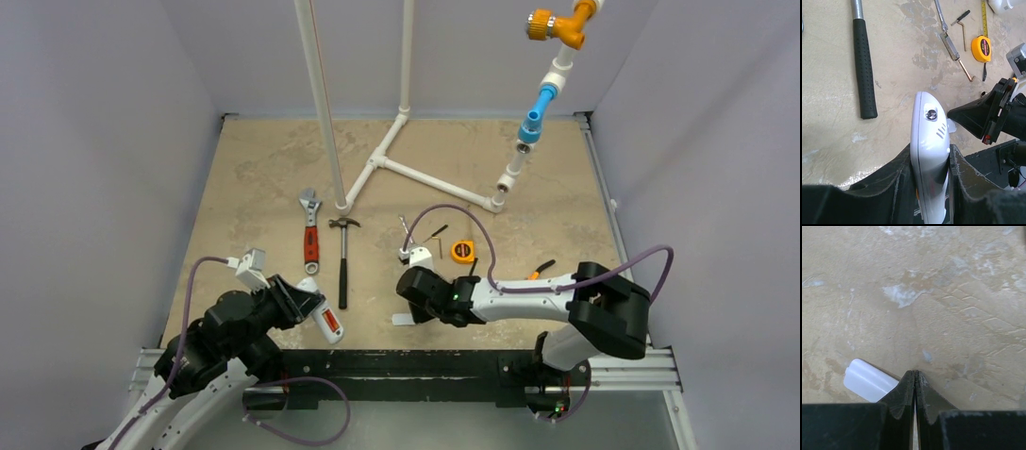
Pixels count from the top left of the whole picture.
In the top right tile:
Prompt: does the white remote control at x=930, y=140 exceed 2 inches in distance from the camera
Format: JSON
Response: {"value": true}

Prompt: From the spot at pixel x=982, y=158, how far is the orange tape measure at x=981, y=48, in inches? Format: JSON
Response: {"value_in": 10.0}

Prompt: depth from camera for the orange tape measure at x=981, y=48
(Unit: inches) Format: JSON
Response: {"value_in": 17.3}

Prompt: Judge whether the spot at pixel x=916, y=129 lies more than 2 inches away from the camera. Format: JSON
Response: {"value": true}

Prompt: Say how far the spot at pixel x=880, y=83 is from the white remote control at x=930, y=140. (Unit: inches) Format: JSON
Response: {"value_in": 8.3}

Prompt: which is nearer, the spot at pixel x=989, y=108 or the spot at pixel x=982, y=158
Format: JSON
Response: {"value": "spot at pixel x=989, y=108"}

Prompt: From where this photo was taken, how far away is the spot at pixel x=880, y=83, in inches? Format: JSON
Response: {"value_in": 11.6}

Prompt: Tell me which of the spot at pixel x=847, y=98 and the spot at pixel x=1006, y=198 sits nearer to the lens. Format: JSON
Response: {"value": "spot at pixel x=1006, y=198"}

